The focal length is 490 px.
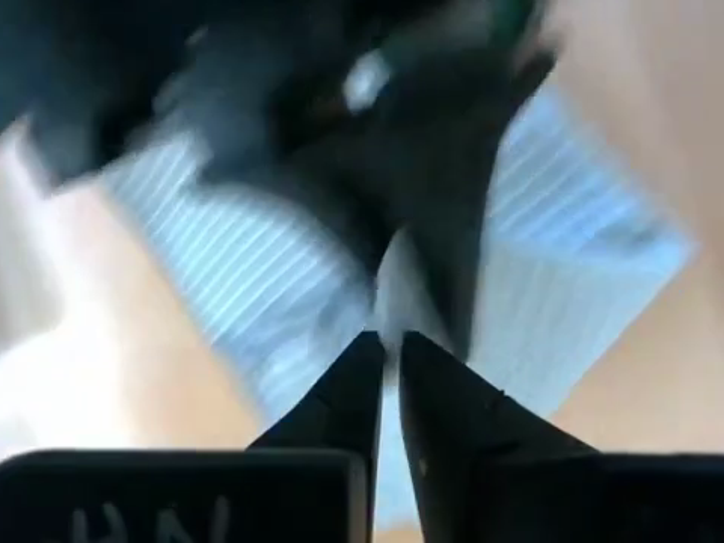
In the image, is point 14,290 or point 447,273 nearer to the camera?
point 447,273

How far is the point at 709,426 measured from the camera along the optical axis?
0.585 feet

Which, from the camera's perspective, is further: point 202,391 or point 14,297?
point 14,297

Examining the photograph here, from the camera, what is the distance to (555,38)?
18.2cm

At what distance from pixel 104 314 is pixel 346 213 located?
0.26 meters

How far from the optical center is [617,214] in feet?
0.59

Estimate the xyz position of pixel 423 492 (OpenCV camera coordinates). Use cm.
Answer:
(1.1, 3.8, 8.5)

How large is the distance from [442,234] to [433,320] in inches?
0.86

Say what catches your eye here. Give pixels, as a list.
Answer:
- grey-beige towel [388,302]

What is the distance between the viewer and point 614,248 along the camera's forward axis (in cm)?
18.2

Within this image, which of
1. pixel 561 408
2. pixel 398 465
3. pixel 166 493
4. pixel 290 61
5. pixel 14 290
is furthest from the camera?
pixel 14 290

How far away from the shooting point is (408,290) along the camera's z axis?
12.0 centimetres

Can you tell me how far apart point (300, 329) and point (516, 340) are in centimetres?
10.3

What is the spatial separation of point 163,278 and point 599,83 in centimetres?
23.9

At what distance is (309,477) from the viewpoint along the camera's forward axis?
0.03 metres

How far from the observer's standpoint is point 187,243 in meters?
0.26

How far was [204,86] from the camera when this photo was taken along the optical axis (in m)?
0.11

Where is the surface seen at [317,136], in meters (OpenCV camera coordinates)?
(-0.010, -0.031, 0.113)
